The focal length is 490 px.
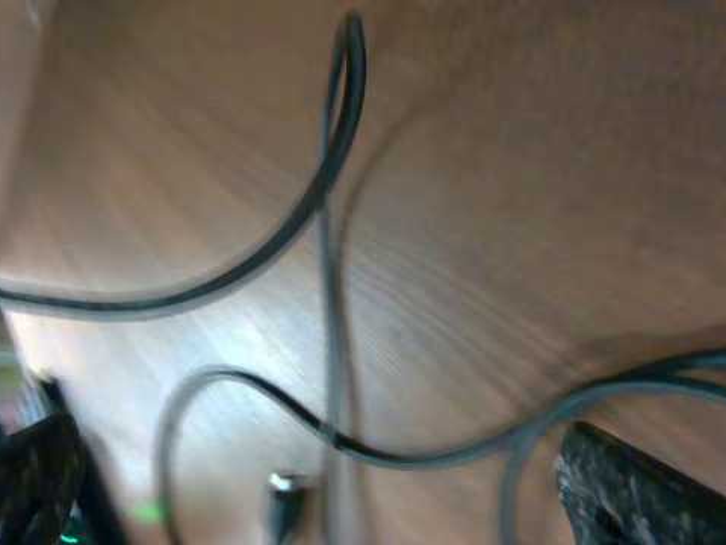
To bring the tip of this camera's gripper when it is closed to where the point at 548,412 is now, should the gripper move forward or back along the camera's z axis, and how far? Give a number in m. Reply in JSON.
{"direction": "forward", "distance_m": 0.105}

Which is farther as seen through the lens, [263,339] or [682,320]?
[263,339]

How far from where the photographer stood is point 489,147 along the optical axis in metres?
0.224

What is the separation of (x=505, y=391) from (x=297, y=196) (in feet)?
0.544

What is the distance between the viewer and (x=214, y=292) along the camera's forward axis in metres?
0.348

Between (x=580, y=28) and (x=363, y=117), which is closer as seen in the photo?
(x=580, y=28)

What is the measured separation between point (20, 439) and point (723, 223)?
203 mm

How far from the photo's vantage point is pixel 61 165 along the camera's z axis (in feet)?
1.879

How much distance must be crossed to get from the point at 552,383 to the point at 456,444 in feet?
0.171

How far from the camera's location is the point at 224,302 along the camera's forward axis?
340 millimetres

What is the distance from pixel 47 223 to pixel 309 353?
491 millimetres

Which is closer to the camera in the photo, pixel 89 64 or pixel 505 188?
pixel 505 188

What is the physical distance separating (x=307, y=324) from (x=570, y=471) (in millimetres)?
205

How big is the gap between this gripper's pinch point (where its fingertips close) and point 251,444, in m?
0.238

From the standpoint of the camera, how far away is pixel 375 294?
25.7cm

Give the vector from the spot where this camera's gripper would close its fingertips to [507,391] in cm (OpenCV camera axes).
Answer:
(6.8, 1.5, 11.6)

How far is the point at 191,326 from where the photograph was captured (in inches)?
14.32

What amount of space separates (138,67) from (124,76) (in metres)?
0.030

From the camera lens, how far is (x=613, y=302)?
0.189 meters

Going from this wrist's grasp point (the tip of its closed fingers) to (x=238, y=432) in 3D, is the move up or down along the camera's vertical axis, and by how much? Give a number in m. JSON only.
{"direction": "down", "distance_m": 0.071}

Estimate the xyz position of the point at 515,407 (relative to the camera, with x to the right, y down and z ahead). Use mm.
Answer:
(62, 56, 208)

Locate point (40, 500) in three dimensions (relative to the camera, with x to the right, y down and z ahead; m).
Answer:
(-0.054, 0.038, 0.077)

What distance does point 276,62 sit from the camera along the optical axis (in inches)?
12.75

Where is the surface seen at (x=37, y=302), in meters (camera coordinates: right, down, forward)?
(-0.417, 0.038, 0.594)

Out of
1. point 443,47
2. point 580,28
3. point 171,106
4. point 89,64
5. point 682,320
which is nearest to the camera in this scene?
point 682,320

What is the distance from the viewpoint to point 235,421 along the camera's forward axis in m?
0.322

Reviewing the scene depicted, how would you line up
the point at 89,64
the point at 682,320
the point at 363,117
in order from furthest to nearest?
the point at 89,64 > the point at 363,117 > the point at 682,320
